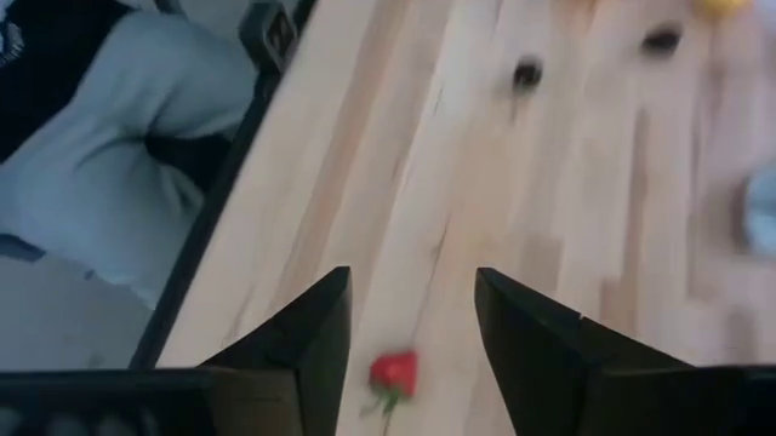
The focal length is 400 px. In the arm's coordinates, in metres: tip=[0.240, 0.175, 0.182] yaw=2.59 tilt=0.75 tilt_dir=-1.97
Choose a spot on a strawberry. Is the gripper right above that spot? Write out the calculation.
Strawberry: at (393, 372)
Where the gripper would land: (437, 341)
Offset right in the picture ≈ -0.031 m
Offset up in the picture ≈ -0.022 m
Picture right, in the arm's axes = (cos(yaw), sin(yaw)) = (cos(2.59), sin(2.59)) = (-0.852, 0.524)
Picture up, in the arm's axes = (-sin(yaw), cos(yaw)) = (-0.524, -0.852)
Move = offset right · picture right + offset up · picture up = -0.031 · (-0.852, 0.524) + (-0.022) · (-0.524, -0.852) = (0.038, 0.002) m
Goal = tip + move = (0.240, 0.175) + (0.038, 0.002) = (0.278, 0.177) m
Length of the move = √(0.038² + 0.002²) = 0.038 m
Lined up (within 0.02 m)? 0.038 ≥ 0.02, so no
